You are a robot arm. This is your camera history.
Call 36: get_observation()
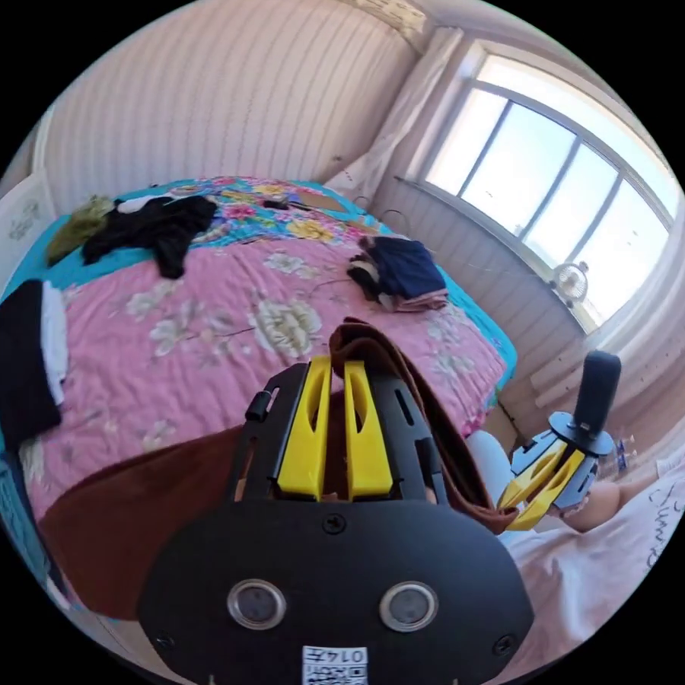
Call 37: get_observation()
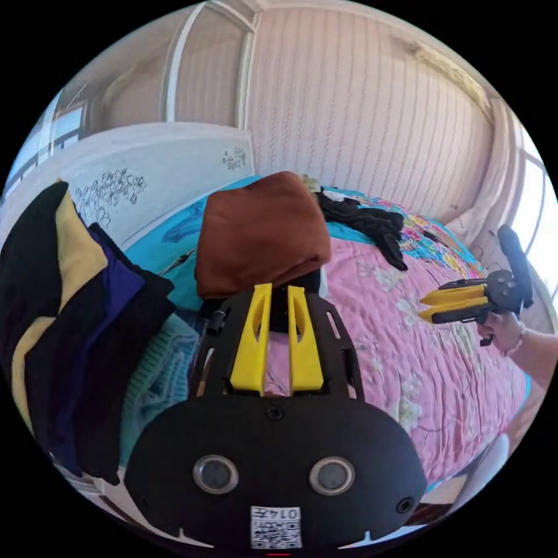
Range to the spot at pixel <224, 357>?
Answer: 6.9 centimetres
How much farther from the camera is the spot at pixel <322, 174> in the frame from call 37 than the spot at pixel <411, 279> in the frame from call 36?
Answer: 70.6 centimetres
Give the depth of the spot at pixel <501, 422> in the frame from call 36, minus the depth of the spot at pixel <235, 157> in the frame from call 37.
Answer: 41.6 centimetres
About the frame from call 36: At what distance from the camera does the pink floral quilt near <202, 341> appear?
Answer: 39.6 centimetres
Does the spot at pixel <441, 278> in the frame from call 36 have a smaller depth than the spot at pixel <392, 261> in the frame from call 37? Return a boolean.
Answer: false
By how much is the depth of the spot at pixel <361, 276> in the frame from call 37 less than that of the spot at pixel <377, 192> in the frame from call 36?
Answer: 138.6 centimetres
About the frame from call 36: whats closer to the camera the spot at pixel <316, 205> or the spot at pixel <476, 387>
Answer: the spot at pixel <476, 387>
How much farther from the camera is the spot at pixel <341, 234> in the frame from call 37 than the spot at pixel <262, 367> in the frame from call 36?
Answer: 23.8 centimetres
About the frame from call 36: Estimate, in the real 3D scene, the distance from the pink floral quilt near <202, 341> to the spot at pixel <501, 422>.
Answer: 208.4 centimetres
